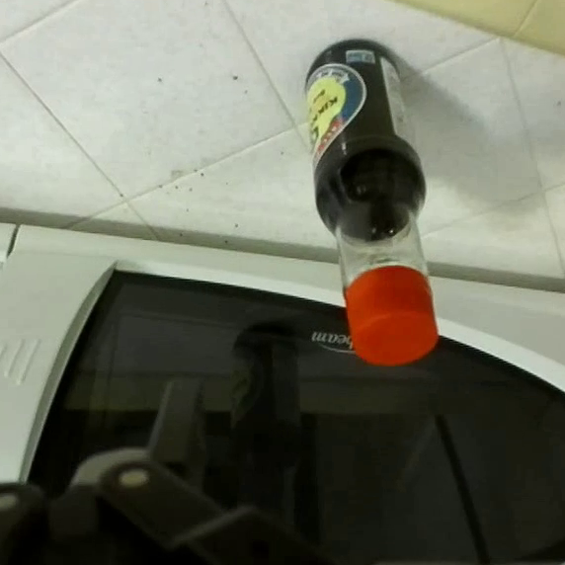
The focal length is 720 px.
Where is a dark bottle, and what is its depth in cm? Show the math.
Pixel: (368, 175)
Edges: (317, 208), (423, 197)
Size in the image = √((423 - 317)² + (208 - 197)²) = 107 px
Actual size ≈ 4.4 cm
Depth = focal length · actual size / size in the image = 720 · 4.4 / 107 = 29.6 cm
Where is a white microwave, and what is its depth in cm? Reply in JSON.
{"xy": [0, 345], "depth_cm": 33.0}
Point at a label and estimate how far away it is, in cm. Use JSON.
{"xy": [334, 86], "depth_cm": 33.1}
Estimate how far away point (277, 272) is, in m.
0.424
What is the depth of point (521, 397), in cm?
41.5
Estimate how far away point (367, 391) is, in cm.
40.1
